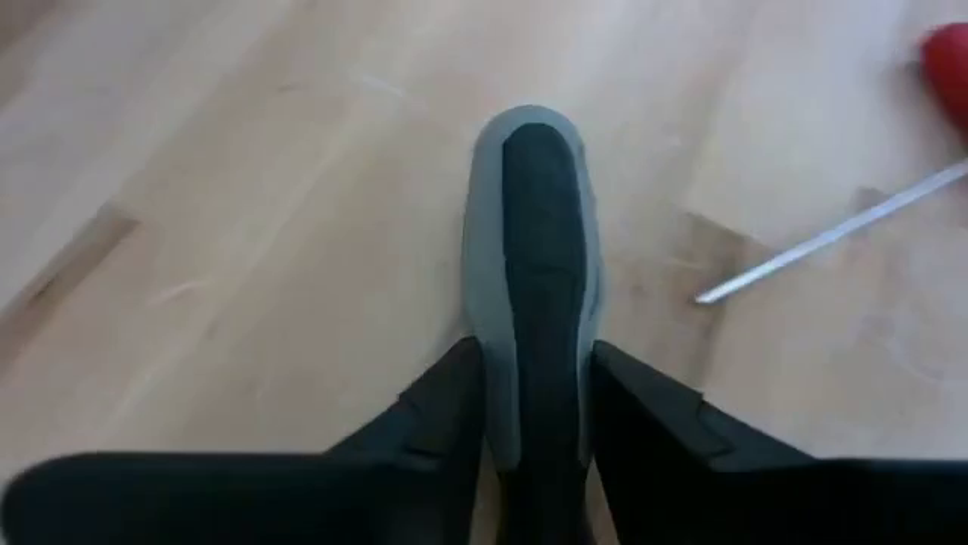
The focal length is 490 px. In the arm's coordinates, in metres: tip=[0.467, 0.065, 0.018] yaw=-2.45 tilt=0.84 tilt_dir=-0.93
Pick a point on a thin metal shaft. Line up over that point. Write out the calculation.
Thin metal shaft: pixel (704, 295)
Going straight down, the gripper lands at: (534, 365)
Error right in the picture: about 0.040 m
Error up in the picture: about 0.016 m
Picture right, in the arm's axes = (cos(yaw), sin(yaw)) = (cos(-2.45), sin(-2.45)) = (-0.770, -0.638)
Picture up, in the arm's axes = (-sin(yaw), cos(yaw)) = (0.638, -0.770)
Move = error right * picture right + error up * picture up = 0.040 * (-0.770, -0.638) + 0.016 * (0.638, -0.770) = (-0.021, -0.038) m
New position = tip + move = (0.467, 0.065) + (-0.021, -0.038) = (0.446, 0.027) m
Distance to move = sqrt((-0.021)^2 + (-0.038)^2) = 0.043 m
Lined up before moving (within 0.02 m)? 0.043 >= 0.02, so no
